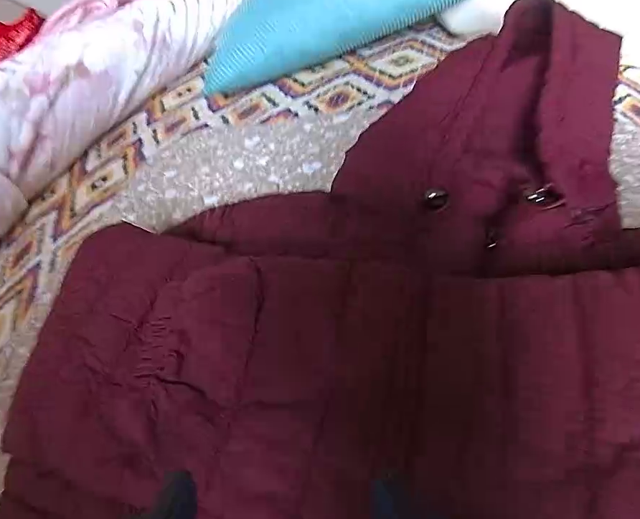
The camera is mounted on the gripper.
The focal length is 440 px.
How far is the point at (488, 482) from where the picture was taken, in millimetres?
About 135 mm.
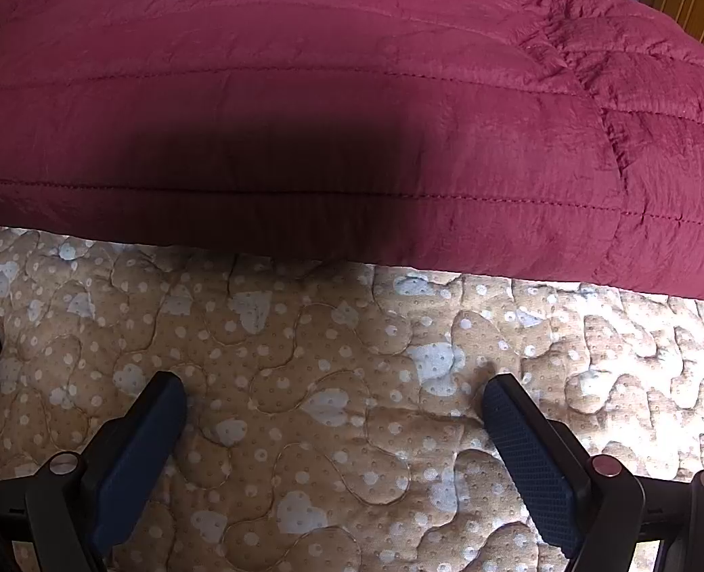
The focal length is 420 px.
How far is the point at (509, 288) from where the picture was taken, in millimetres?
About 158 mm.
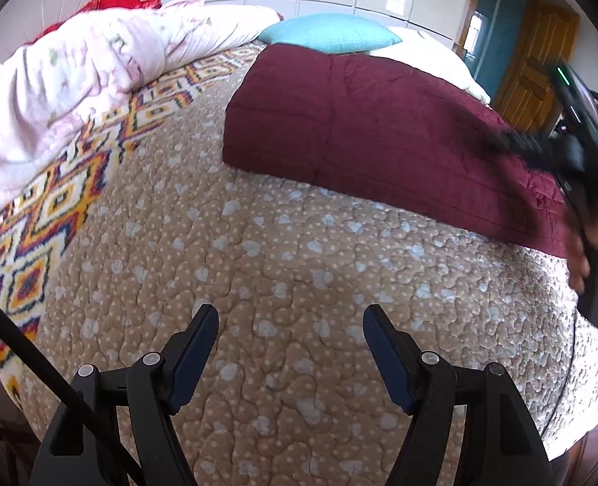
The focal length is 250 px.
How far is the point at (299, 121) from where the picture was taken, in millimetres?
About 194 mm.
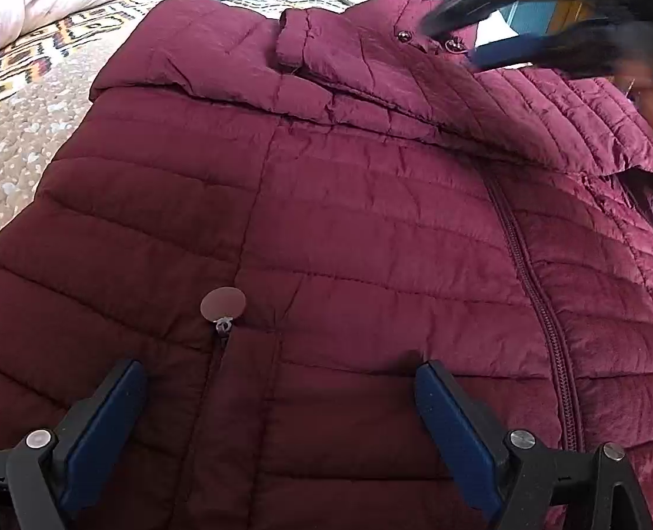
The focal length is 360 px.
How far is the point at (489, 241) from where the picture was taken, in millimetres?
About 173 mm.
